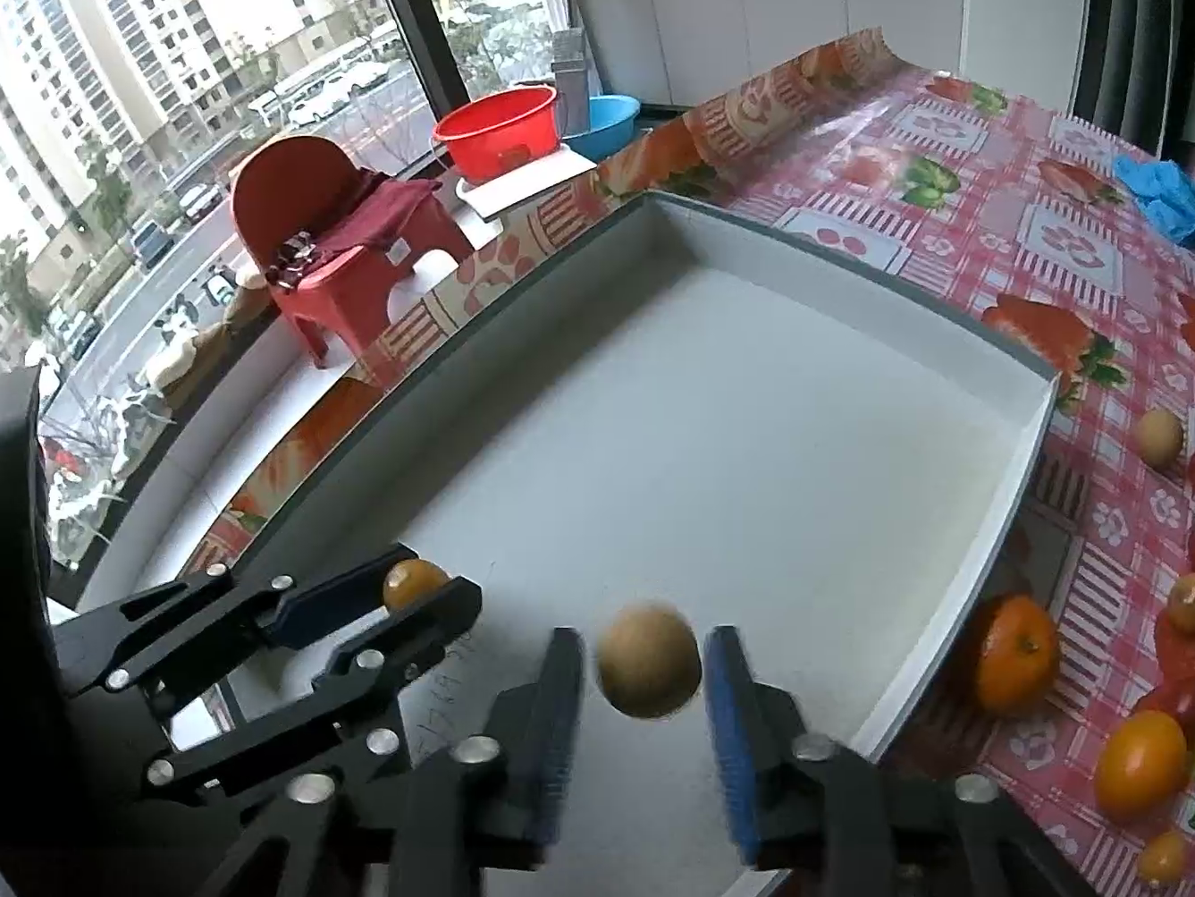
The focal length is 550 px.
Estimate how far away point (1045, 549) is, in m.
0.163
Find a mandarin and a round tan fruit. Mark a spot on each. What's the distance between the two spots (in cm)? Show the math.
Mandarin: at (1017, 653), depth ≈ 12.4 cm
Round tan fruit: at (651, 671), depth ≈ 10.8 cm
Gap in the image plane ≈ 10.4 cm
Depth gap = 12.4 - 10.8 = 1.6 cm
Total distance = √(gap in the image plane² + depth gap²) = √(10.4² + 1.6²) = 10.5 cm
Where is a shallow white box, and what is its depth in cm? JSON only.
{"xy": [840, 266], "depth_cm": 20.4}
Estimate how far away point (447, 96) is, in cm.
119.6
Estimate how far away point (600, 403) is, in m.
0.224
